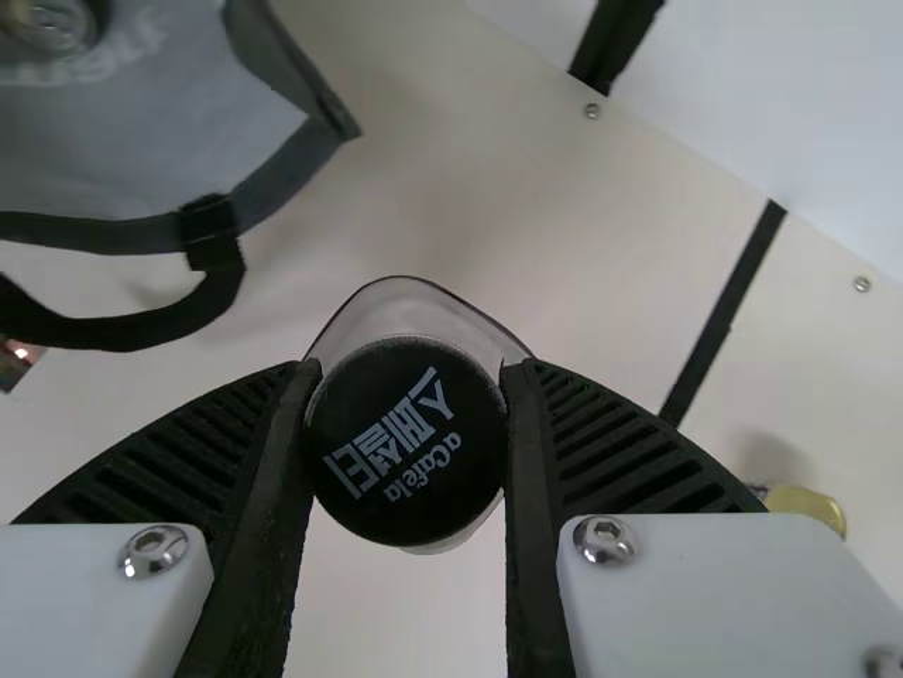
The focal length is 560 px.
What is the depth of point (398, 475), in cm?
9.8
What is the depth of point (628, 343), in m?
0.412
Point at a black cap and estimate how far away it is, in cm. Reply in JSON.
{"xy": [405, 431], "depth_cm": 9.8}
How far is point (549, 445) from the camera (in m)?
0.088
